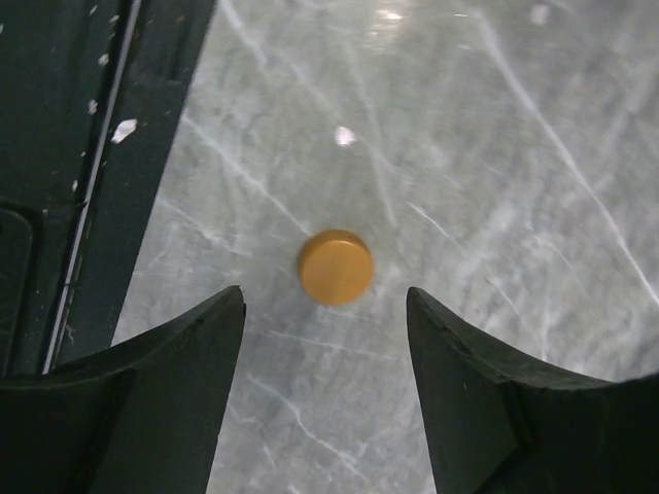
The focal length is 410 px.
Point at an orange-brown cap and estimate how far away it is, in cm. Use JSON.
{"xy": [337, 266], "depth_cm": 21.0}
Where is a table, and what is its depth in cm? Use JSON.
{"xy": [494, 154], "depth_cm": 21.1}
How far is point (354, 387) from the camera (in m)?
0.259
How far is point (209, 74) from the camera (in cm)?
17.7
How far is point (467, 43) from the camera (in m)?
0.188
